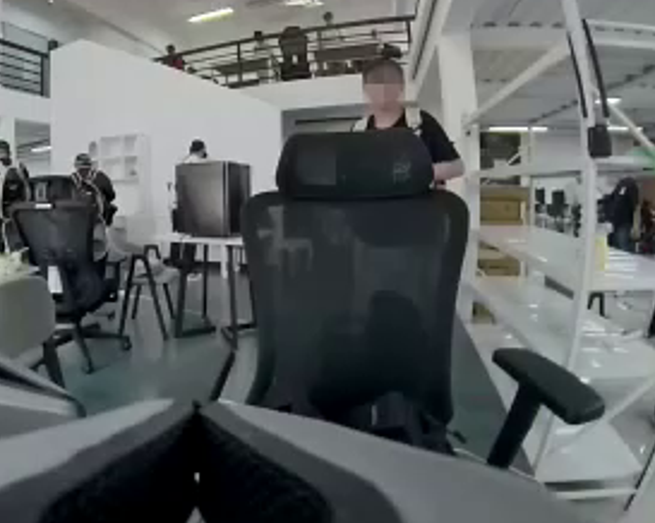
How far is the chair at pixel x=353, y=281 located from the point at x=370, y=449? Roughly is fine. 0.78 metres
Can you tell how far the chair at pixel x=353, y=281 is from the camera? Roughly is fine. 0.87 metres
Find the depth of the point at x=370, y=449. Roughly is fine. 0.09 metres
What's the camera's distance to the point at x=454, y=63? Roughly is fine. 3.03 metres
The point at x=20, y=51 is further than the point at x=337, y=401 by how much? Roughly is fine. 2.89 metres
